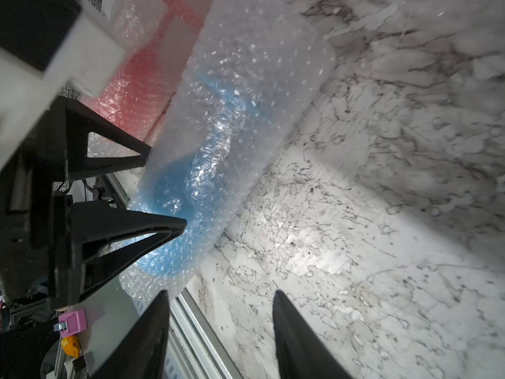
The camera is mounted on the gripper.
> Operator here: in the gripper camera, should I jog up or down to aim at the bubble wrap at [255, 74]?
up
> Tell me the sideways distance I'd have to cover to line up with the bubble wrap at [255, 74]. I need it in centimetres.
2.1 right
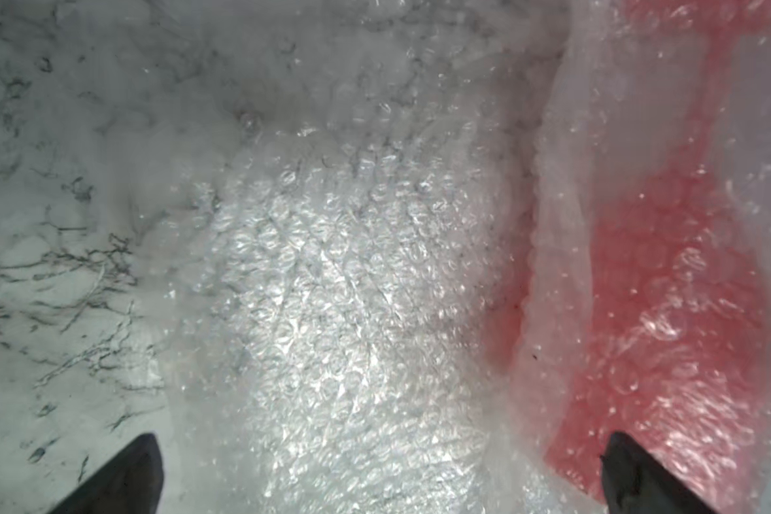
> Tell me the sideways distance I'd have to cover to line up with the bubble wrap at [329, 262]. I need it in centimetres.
1.7 left
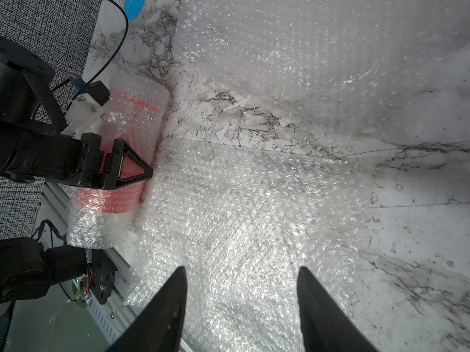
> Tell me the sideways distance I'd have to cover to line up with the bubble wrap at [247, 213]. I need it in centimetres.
0.4 right
